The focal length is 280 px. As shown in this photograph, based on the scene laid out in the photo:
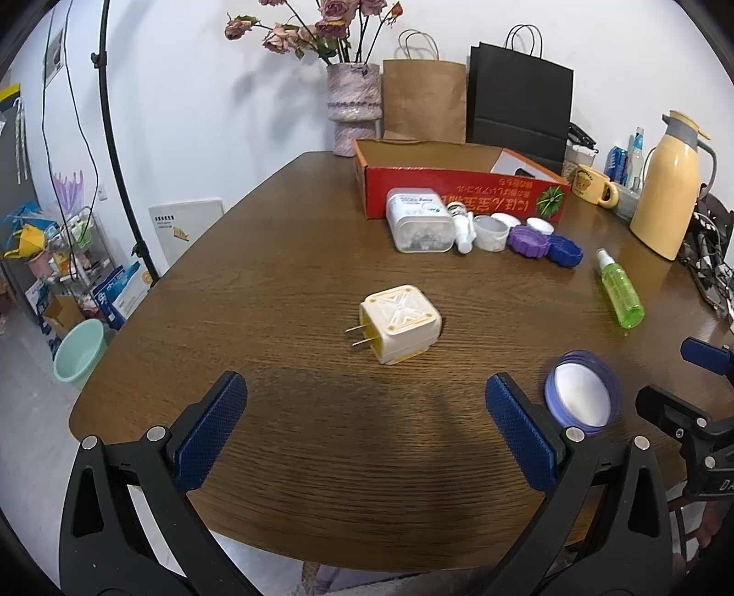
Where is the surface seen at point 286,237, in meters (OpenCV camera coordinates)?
(-0.094, -0.063, 0.321)

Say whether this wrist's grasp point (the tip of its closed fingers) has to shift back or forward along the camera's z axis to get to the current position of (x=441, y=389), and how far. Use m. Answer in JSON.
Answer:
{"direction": "forward", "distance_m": 0.042}

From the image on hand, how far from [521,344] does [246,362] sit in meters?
0.211

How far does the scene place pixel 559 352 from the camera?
0.188 meters

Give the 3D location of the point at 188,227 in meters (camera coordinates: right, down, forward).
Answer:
(-0.685, -0.243, 0.918)

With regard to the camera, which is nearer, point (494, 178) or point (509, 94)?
point (494, 178)

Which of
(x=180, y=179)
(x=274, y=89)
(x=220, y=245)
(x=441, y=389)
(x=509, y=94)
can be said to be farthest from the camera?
(x=180, y=179)

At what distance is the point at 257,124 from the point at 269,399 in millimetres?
795

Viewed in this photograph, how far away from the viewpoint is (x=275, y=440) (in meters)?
0.144

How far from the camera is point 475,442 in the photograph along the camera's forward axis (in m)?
0.141

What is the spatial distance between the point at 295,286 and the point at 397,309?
0.364 ft

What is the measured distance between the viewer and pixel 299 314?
0.739 ft

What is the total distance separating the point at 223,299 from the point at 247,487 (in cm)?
17.0

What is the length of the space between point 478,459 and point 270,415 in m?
0.128

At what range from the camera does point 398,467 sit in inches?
5.26

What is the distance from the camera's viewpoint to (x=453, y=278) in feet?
0.855

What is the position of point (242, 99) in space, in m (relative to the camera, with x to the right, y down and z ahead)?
(-0.356, -0.553, 0.625)

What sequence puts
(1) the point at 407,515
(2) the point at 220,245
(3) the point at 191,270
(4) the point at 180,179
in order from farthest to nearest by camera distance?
(4) the point at 180,179 → (2) the point at 220,245 → (3) the point at 191,270 → (1) the point at 407,515

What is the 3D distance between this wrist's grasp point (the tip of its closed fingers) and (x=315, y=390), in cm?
6.1

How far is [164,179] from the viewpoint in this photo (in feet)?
2.620

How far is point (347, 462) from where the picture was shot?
13.6 centimetres

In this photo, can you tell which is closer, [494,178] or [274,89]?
[494,178]

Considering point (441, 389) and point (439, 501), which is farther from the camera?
point (441, 389)

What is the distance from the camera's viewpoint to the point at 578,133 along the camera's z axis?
0.474 m

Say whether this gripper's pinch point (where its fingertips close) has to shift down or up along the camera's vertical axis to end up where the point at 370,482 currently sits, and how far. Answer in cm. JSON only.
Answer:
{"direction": "down", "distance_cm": 6.9}

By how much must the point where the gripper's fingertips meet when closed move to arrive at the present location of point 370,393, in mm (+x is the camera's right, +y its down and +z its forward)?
(3, 30, 41)

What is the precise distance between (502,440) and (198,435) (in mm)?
160
